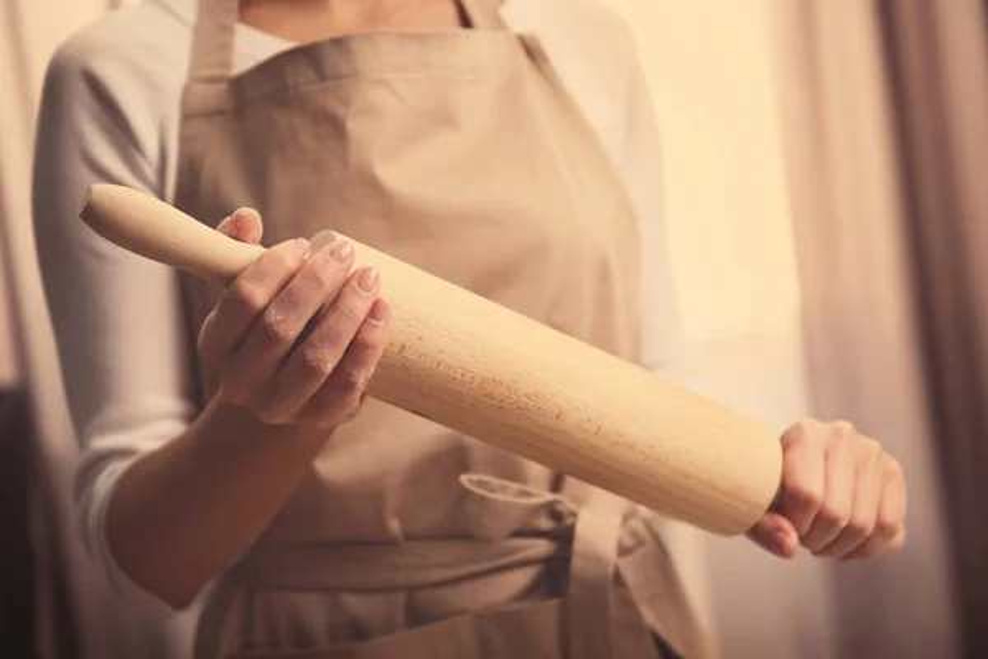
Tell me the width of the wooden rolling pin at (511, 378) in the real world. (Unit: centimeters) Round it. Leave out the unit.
6
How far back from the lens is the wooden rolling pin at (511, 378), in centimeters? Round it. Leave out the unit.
75
